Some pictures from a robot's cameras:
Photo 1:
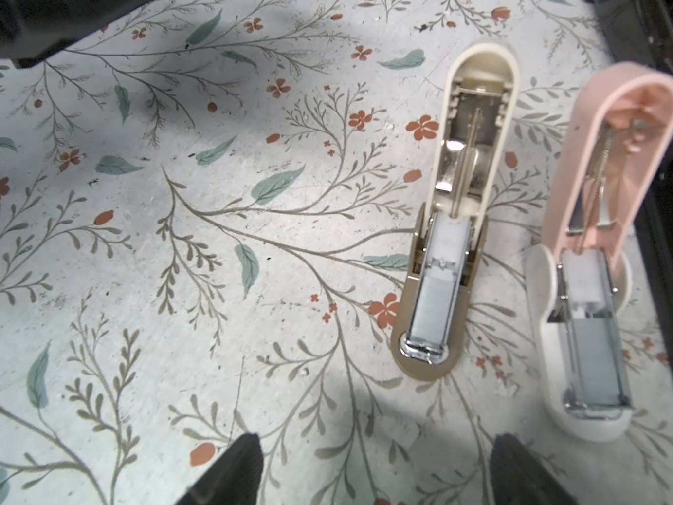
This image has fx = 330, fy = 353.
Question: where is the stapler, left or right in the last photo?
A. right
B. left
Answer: A

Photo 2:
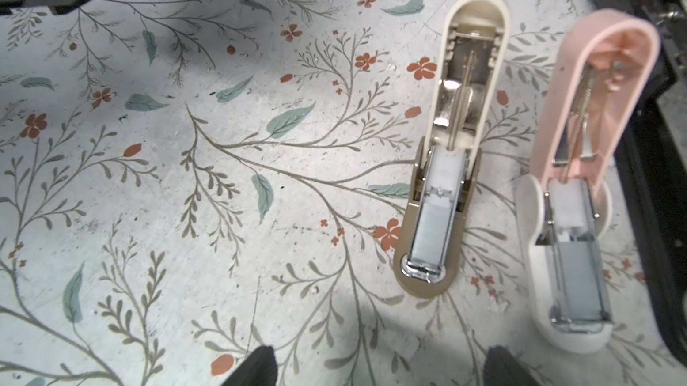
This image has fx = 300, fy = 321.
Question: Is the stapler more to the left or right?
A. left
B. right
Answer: B

